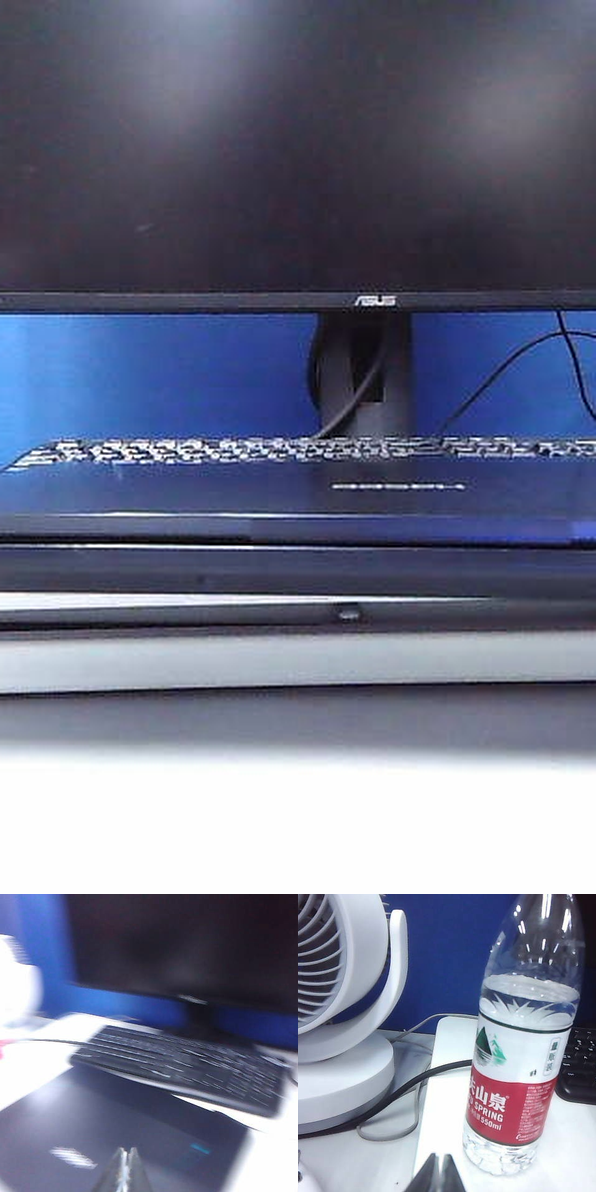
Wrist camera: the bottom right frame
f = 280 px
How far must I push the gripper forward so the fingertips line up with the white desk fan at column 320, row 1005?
Roughly 18.3 centimeters.
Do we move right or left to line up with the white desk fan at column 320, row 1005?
Left.
